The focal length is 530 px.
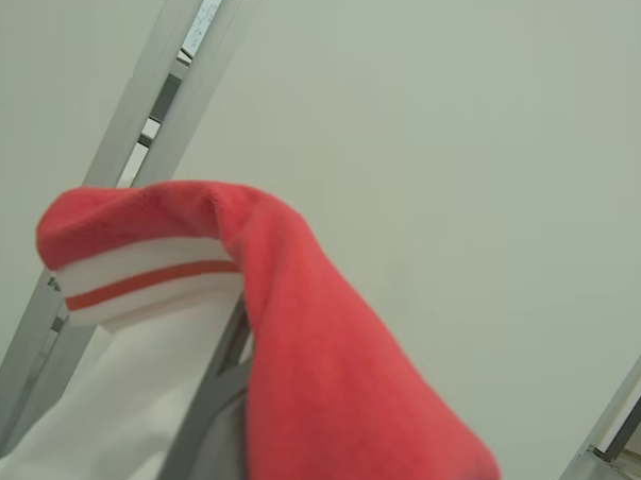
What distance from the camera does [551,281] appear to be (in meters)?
0.864

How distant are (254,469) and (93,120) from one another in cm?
55.2

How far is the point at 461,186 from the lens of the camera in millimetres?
746

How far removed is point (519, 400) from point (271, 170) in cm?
60.2

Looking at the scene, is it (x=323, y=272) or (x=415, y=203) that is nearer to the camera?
(x=323, y=272)

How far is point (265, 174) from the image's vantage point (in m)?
0.631

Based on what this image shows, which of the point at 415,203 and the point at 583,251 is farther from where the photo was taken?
the point at 583,251

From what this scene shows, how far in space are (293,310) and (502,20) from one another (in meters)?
0.714

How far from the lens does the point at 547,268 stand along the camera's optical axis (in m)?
0.852

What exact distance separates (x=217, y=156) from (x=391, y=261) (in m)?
0.285

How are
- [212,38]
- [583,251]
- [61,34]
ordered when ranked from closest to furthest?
[61,34] → [212,38] → [583,251]

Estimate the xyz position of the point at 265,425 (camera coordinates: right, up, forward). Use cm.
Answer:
(-0.7, -2.5, 6.8)

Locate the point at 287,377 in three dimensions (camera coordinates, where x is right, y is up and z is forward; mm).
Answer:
(-5, -19, 73)

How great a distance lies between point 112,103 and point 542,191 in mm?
612

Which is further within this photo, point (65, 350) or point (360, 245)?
point (360, 245)

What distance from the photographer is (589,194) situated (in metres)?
0.842

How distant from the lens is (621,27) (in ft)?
2.527

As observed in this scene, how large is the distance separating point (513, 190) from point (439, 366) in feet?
0.939

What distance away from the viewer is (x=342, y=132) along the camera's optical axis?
655 mm

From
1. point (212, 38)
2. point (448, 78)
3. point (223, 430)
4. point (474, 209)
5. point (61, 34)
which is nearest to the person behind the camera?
point (223, 430)

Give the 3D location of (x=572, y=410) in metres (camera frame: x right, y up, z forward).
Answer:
(0.452, -0.309, 0.976)

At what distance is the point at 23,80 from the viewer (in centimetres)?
50.0

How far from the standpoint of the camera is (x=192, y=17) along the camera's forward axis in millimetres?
554
